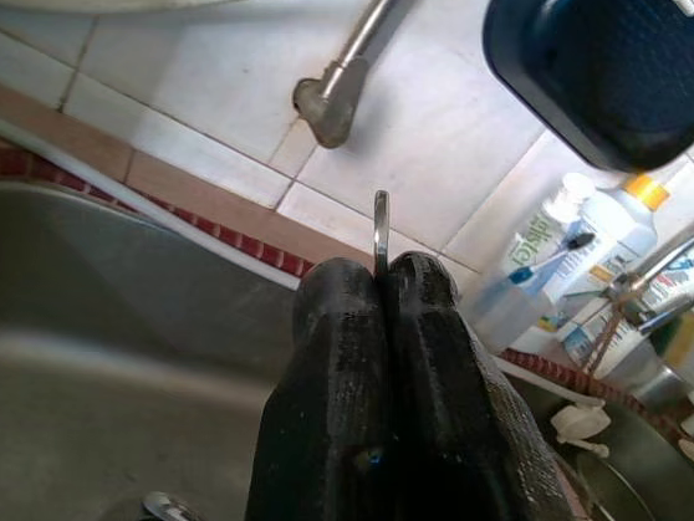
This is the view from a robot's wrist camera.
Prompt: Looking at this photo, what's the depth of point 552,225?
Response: Maybe 0.424 m.

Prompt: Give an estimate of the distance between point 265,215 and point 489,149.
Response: 0.224 m or so.

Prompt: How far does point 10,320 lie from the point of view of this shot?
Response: I'd say 0.343 m.

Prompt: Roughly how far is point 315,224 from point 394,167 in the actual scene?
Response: ~0.092 m

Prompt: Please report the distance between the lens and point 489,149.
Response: Its depth is about 0.481 m.

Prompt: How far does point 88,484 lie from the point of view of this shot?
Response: Looks like 0.339 m.

